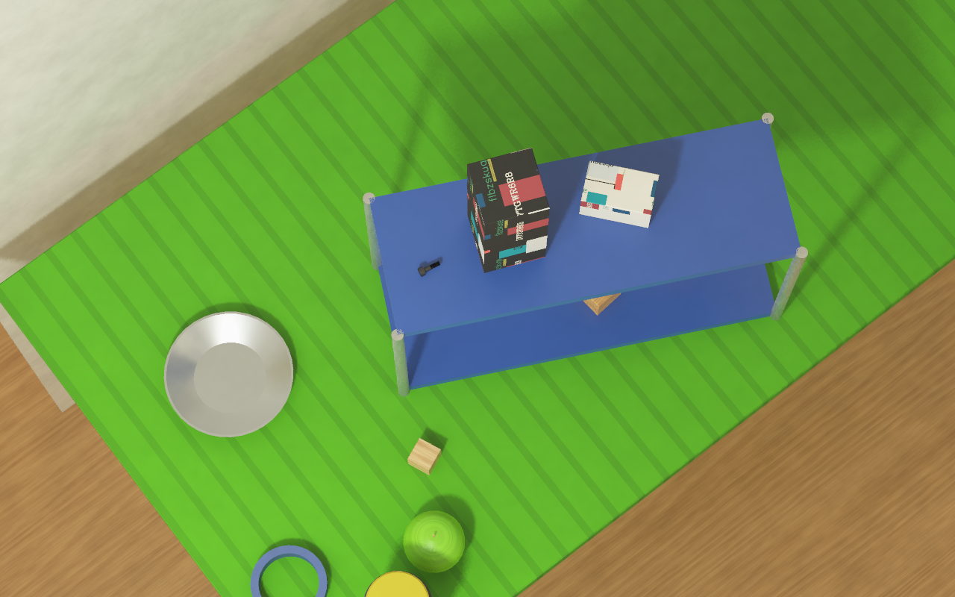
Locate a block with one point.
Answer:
(424, 456)

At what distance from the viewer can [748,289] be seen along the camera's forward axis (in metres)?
3.370

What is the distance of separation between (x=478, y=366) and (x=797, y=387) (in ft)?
3.641

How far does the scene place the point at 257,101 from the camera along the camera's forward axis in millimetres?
3456

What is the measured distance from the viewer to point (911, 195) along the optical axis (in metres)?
3.422

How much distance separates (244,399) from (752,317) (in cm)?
66.4

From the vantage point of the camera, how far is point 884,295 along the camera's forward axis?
338.5cm

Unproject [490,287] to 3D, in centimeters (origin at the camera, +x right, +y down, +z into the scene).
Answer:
(1.6, -1.3, 309.0)

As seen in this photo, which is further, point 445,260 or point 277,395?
point 277,395

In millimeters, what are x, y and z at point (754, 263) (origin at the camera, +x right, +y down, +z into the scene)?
(331, -41, 3106)

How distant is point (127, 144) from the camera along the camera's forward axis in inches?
137.84

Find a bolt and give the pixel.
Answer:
(427, 269)

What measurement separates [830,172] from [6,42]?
110.8cm

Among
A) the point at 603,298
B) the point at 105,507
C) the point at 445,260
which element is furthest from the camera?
the point at 105,507

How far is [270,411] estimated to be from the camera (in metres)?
3.324

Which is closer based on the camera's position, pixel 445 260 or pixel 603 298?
pixel 445 260

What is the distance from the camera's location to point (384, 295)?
3.368 m

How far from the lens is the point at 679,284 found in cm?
337.2

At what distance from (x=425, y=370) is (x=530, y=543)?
260mm
